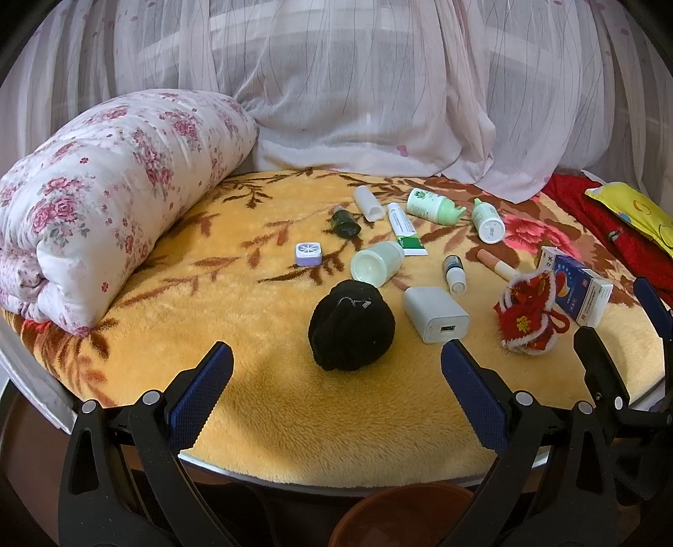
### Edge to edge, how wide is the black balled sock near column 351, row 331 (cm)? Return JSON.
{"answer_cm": 5.5}

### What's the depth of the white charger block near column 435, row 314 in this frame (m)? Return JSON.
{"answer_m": 0.178}

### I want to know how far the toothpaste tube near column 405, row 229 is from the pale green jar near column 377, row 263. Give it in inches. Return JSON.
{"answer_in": 5.2}

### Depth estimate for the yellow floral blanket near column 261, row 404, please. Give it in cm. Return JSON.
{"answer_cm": 14.7}

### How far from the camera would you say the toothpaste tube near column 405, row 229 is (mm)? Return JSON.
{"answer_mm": 358}

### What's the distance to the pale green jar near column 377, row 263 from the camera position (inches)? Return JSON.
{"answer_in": 10.0}

